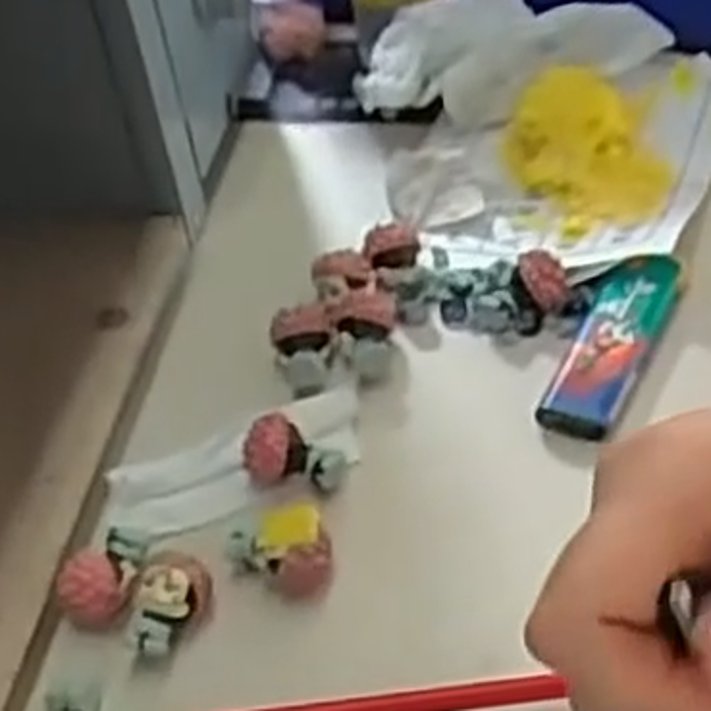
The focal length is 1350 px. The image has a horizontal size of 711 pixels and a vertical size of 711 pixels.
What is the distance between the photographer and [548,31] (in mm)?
516

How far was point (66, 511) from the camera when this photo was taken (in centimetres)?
38.7

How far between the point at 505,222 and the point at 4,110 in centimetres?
19.1

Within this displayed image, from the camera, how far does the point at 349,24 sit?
57.4 cm

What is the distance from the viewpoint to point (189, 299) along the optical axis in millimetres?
474

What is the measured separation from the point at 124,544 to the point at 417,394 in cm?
10.4

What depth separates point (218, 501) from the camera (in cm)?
39.8

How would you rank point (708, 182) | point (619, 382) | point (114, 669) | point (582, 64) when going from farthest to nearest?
point (582, 64) > point (708, 182) > point (619, 382) > point (114, 669)

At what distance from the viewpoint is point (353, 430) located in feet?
1.356

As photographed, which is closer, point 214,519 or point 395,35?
point 214,519

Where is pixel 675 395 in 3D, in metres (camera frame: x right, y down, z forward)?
(0.098, 0.012, 0.411)

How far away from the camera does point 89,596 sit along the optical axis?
1.193 ft

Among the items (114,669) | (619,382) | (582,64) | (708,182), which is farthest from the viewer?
(582,64)

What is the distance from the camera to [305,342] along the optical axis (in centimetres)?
42.8

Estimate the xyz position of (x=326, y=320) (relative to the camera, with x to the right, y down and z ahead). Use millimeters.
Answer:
(-9, -11, 434)

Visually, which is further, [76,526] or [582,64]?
[582,64]

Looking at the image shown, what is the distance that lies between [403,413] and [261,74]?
0.213 meters

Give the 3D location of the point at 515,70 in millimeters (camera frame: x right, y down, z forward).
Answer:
(61, -108, 515)

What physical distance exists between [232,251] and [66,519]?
13.3cm

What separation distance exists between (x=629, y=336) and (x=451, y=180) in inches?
3.92

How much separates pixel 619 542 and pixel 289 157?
34.3cm

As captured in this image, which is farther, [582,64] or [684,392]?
[582,64]

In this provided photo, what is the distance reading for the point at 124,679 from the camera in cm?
36.1
